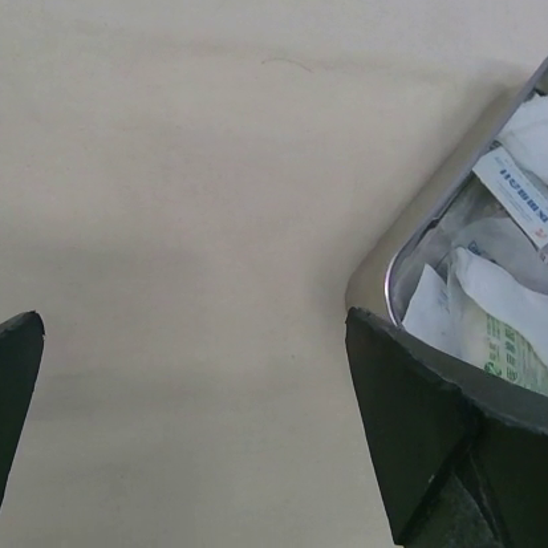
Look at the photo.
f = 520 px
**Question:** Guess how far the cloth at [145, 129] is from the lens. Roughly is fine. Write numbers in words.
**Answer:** Twenty-six centimetres

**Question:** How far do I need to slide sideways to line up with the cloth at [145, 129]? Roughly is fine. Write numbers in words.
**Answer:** Left three centimetres

